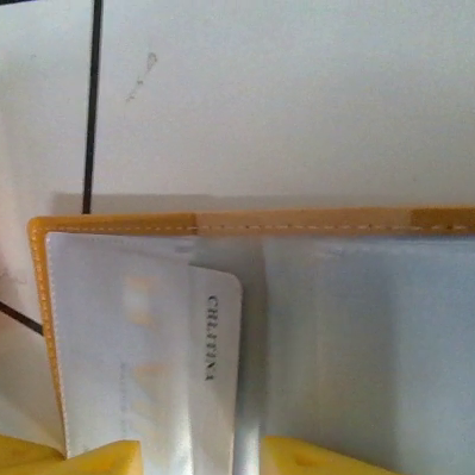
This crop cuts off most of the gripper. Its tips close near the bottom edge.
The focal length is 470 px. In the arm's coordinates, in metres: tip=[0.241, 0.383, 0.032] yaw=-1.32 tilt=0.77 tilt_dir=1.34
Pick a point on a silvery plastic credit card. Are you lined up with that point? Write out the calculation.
Silvery plastic credit card: at (145, 322)
Where the gripper would land if lowered vertically: (227, 447)
Error right in the image ≈ -0.020 m
Error up in the image ≈ 0.026 m
Image right, in the arm's axes = (cos(yaw), sin(yaw)) = (cos(-1.32), sin(-1.32)) = (0.248, -0.969)
Image up, in the arm's axes = (-sin(yaw), cos(yaw)) = (0.969, 0.248)
Move = error right · image right + error up · image up = -0.020 · (0.248, -0.969) + 0.026 · (0.969, 0.248) = (0.020, 0.026) m
Goal = tip + move = (0.241, 0.383) + (0.020, 0.026) = (0.261, 0.409) m
Distance to move = √(0.020² + 0.026²) = 0.033 m
Lined up (within 0.02 m)? 0.033 ≥ 0.02, so no
